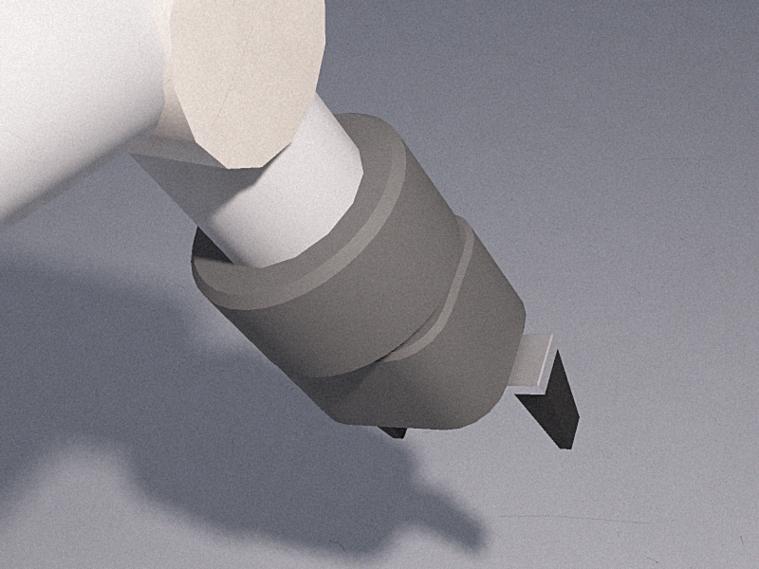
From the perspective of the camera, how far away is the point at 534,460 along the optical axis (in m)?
0.72

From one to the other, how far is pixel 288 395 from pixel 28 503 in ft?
0.65

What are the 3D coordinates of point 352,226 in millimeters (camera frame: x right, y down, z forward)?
(-7, -16, 288)

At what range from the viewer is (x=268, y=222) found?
0.929 feet

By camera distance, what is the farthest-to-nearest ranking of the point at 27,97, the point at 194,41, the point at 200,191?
1. the point at 200,191
2. the point at 194,41
3. the point at 27,97

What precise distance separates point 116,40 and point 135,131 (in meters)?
0.02

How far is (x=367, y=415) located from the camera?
351mm

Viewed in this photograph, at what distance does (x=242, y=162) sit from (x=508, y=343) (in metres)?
0.12

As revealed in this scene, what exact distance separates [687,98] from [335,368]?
959 mm

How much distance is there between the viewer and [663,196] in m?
1.00

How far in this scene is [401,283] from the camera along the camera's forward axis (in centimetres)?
29.8

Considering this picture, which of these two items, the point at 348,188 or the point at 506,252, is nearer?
the point at 348,188

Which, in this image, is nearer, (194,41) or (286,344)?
(194,41)

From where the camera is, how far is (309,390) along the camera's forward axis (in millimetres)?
350

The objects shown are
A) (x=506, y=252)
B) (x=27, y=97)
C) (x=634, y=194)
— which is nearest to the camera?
(x=27, y=97)

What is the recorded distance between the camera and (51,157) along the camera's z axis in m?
0.19

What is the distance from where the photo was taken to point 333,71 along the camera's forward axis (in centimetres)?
133.4

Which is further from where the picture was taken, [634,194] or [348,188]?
[634,194]

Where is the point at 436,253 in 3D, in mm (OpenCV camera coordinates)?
(17, -9, 306)

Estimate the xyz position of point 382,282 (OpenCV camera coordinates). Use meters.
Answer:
(0.001, -0.001, 0.293)

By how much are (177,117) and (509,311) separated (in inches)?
5.75

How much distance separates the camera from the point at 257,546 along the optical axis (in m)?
0.68

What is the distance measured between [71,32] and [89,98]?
1.2 cm
